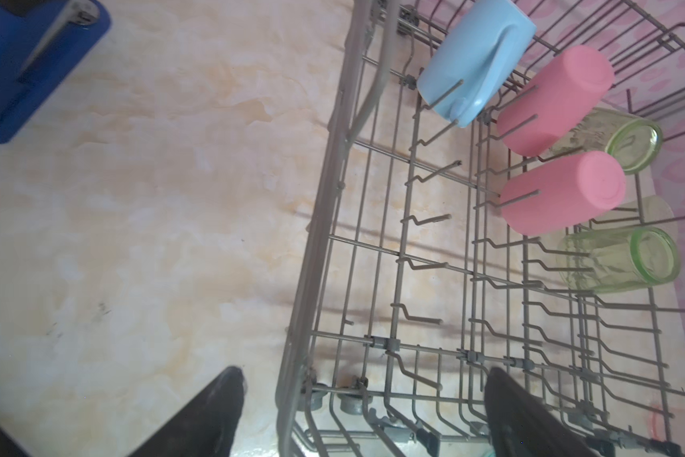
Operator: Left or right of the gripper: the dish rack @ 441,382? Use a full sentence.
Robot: Compared with the jaws, the dish rack @ 441,382 is off to the right.
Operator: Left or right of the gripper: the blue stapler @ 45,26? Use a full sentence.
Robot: Compared with the jaws, the blue stapler @ 45,26 is off to the left.
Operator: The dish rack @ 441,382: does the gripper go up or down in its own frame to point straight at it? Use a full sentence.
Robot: To aim directly at the dish rack @ 441,382, the end effector must shift, in its own frame, down.
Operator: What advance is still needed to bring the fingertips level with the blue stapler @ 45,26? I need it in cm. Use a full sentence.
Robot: For the fingertips to be even with the blue stapler @ 45,26, the arm must advance 20.8 centimeters.
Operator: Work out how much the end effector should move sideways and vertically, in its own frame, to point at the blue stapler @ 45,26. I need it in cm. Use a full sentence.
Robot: To center the blue stapler @ 45,26 on the tool axis, the gripper moves 25.6 centimeters left and 13.0 centimeters up.
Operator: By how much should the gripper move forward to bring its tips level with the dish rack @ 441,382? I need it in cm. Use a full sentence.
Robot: Measured along the approach axis, the fingertips are short of the dish rack @ 441,382 by 14.8 centimeters.
